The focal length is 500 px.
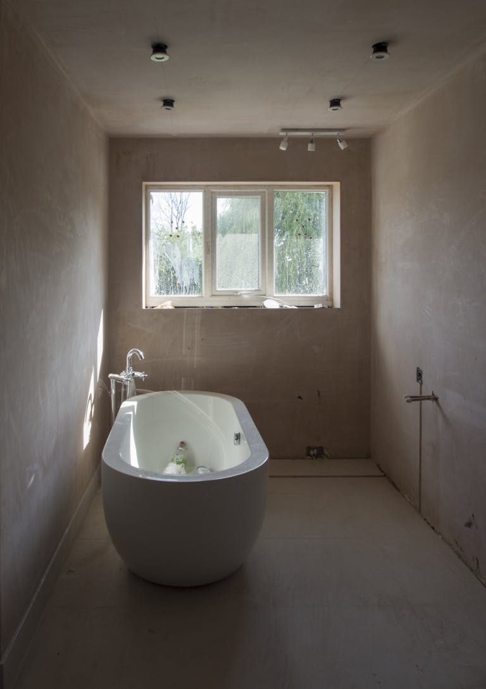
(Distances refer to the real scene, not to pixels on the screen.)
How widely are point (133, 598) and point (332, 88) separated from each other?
8.79 ft

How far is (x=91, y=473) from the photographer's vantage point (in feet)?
10.2

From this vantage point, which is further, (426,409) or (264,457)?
(426,409)

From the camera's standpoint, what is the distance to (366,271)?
374 centimetres

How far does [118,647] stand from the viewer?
1.82 metres

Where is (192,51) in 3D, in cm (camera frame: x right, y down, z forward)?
(-23, -130, 223)

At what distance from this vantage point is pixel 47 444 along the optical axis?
7.18ft

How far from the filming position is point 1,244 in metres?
1.69

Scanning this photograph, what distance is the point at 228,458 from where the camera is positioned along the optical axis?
10.0ft

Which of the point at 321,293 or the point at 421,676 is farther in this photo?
the point at 321,293

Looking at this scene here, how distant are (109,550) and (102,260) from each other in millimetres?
1862

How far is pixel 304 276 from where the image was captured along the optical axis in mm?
3879

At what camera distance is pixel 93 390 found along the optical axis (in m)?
3.13

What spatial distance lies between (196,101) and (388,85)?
41.5 inches

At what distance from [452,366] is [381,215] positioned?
139cm

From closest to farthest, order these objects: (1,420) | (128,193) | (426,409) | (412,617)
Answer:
1. (1,420)
2. (412,617)
3. (426,409)
4. (128,193)

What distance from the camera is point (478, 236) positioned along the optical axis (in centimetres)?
224

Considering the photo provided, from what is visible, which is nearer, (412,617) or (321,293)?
(412,617)

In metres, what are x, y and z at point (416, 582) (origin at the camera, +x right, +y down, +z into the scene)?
(0.77, 1.06, 2.25)

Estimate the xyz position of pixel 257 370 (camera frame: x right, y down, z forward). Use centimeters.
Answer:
(11, 19, 375)

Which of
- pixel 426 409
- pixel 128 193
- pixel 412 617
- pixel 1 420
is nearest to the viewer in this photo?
pixel 1 420

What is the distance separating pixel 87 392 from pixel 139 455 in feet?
1.66

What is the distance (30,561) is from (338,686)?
1.21m
